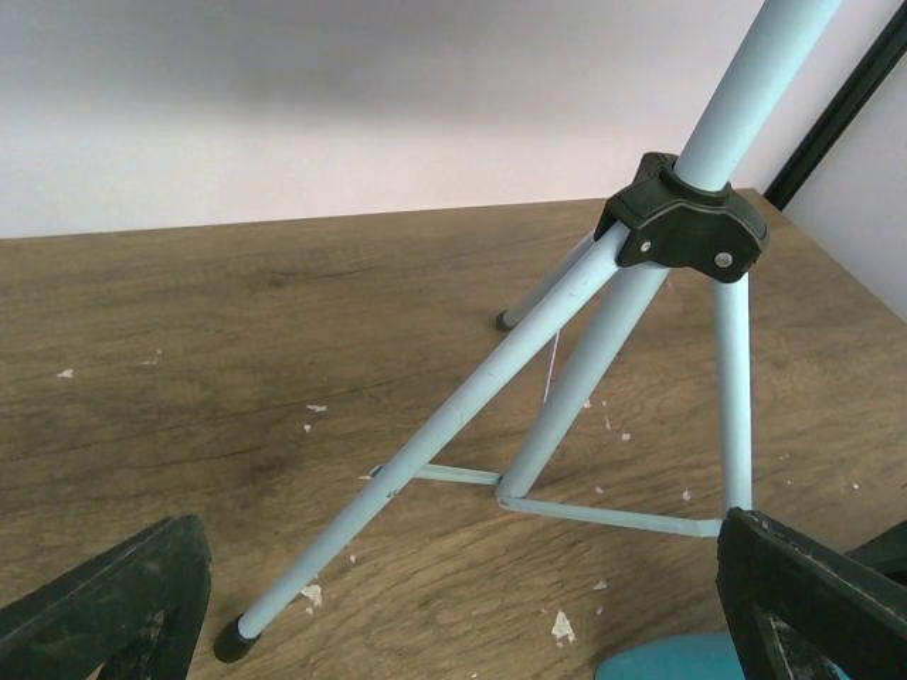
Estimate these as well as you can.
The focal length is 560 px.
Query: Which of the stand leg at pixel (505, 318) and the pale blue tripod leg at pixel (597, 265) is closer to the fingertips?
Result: pale blue tripod leg
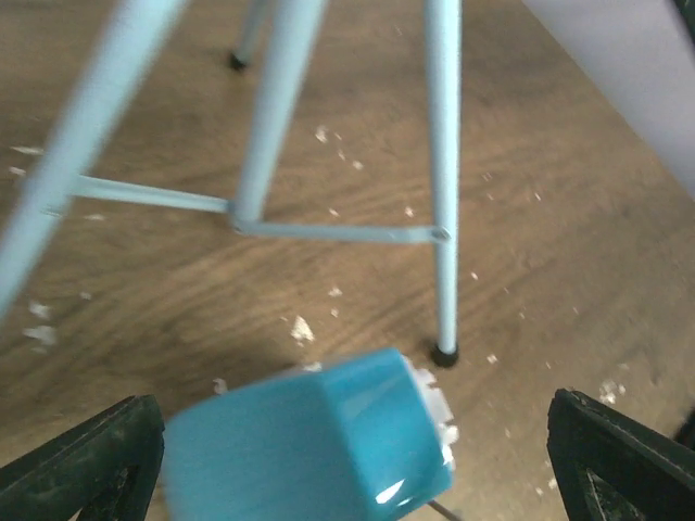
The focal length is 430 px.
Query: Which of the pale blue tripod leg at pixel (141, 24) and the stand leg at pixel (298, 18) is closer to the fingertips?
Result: pale blue tripod leg
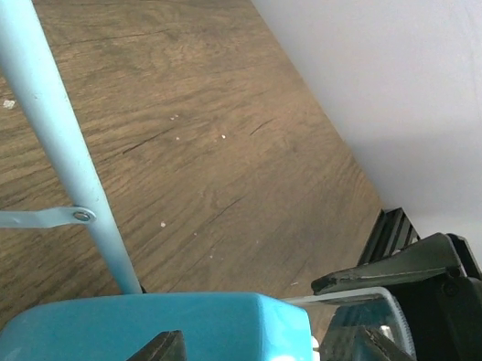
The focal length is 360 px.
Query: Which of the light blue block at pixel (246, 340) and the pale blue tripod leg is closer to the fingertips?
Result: light blue block
